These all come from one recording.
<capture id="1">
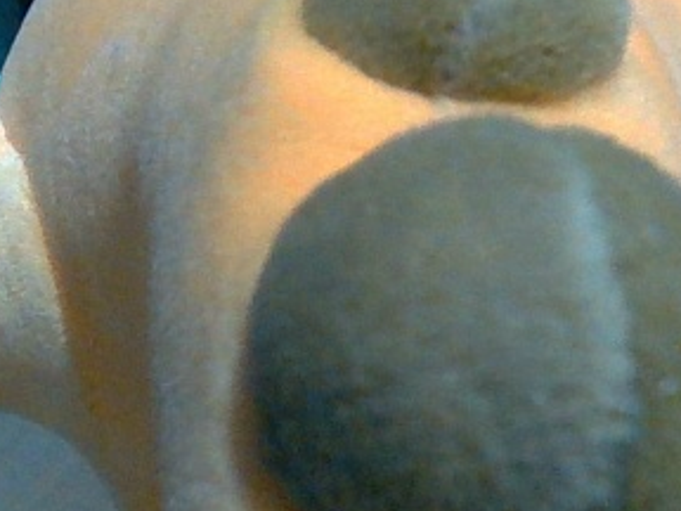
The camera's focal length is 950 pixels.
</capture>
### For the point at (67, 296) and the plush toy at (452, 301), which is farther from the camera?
The point at (67, 296)

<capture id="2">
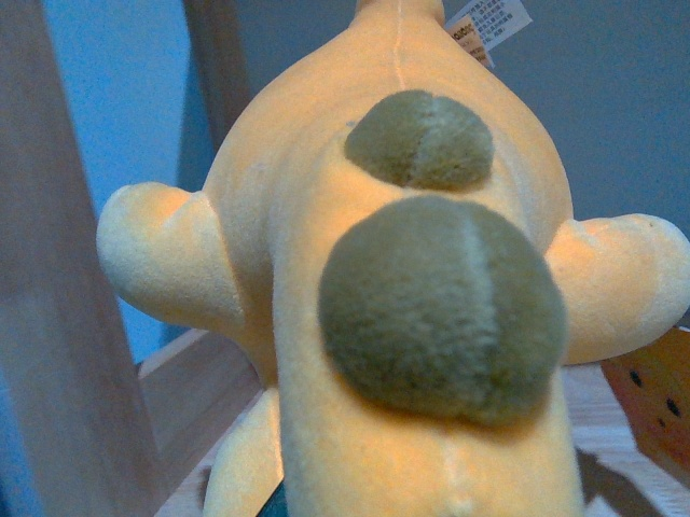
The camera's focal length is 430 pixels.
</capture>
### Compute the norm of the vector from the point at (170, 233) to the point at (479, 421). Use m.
Approx. 0.089 metres

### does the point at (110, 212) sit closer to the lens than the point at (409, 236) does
Nope

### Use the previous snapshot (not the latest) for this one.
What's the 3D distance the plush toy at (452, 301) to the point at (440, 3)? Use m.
Approx. 0.022 metres

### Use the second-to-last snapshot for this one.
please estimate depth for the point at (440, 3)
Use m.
Approx. 0.060 metres

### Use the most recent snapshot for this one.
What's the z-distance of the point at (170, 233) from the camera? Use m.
Approx. 0.110 metres

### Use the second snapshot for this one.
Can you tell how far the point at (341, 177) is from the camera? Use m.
Approx. 0.063 metres

